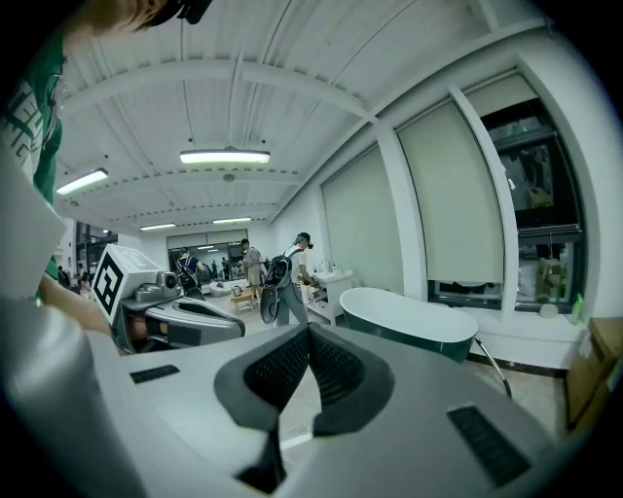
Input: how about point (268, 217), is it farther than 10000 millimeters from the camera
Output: No
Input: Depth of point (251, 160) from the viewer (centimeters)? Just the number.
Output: 169.1
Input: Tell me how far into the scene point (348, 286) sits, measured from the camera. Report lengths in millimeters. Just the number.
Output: 2125
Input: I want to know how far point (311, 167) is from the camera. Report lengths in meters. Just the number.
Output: 2.515
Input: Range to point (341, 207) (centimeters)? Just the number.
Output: 245.4
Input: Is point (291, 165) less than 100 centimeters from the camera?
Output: No
